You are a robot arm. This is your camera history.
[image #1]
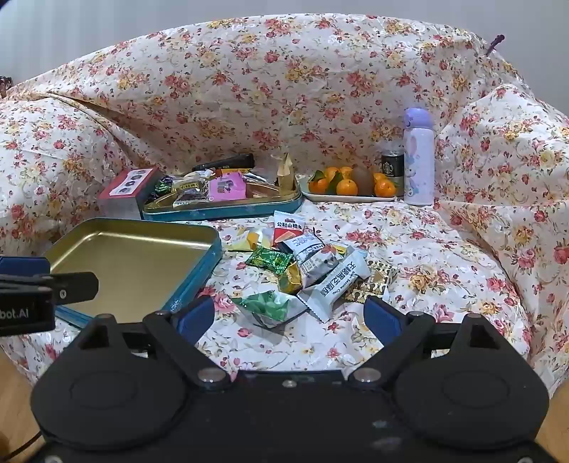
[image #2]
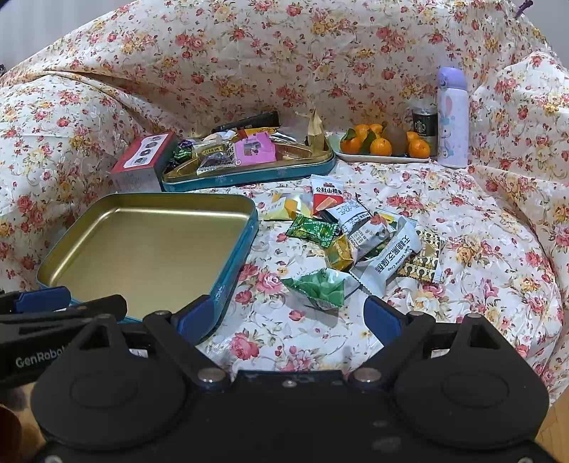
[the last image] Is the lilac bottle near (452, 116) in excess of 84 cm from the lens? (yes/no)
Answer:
No.
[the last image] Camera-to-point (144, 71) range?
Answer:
That's 40.2 cm.
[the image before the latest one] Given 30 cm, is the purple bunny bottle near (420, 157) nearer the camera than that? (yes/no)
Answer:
No.
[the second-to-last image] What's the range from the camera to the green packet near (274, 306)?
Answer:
That's 25.3 cm.
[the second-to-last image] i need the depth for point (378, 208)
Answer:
Somewhere near 44.0 cm.
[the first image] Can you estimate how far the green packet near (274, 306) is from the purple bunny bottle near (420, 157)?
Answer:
It's about 39.9 cm.
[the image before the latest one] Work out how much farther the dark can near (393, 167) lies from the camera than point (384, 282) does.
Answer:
I'd say 25.8 cm.
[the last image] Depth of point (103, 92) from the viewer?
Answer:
It's 40.7 cm away.
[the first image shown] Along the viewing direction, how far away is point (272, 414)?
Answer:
Roughly 4.5 cm.
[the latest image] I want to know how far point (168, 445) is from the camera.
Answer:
The depth is 3.3 cm.
